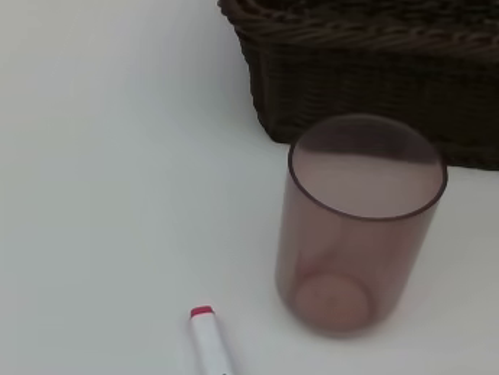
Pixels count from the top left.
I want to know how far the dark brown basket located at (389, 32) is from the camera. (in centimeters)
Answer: 41.2 cm
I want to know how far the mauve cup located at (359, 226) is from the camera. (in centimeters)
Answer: 34.3 cm
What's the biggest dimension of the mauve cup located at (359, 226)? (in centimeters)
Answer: 10.1 cm
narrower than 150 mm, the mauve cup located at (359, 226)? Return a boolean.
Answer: True
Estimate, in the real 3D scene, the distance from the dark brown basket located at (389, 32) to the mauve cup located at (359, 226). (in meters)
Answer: 0.119 m
